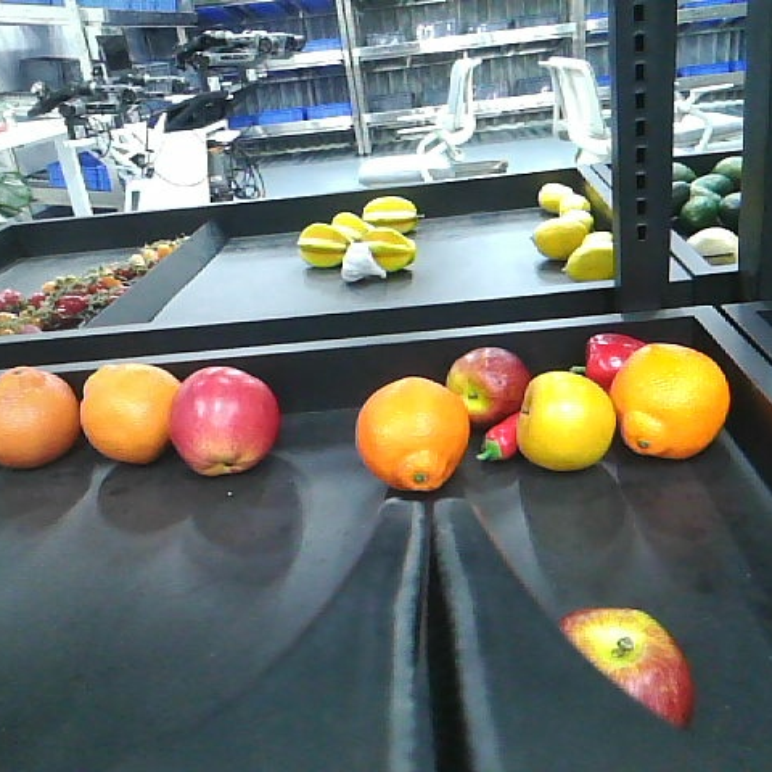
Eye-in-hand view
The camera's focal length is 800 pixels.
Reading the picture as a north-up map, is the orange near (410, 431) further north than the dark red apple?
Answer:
Yes.
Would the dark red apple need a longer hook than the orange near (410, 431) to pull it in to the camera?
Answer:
No.
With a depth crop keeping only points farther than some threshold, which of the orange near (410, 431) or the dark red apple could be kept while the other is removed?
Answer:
The orange.
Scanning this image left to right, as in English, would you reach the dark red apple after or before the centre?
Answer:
After.
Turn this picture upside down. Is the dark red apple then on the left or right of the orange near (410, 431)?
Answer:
Left.
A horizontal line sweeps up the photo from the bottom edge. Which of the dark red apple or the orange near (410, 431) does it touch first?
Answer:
The dark red apple.
